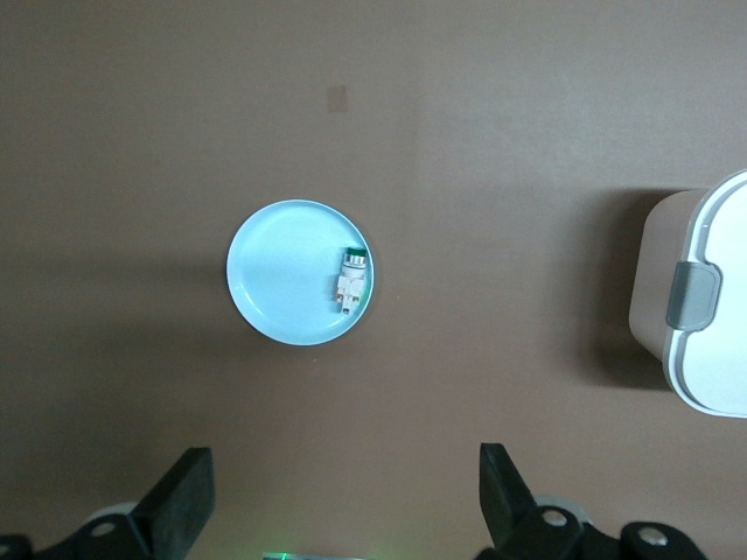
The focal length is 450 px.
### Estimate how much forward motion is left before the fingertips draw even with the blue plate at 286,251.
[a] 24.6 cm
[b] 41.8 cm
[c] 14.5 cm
[b]

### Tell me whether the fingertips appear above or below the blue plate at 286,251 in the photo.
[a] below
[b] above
[a]

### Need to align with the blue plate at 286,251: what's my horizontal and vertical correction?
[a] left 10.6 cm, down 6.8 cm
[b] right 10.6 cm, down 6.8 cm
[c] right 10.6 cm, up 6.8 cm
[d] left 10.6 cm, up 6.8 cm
[d]

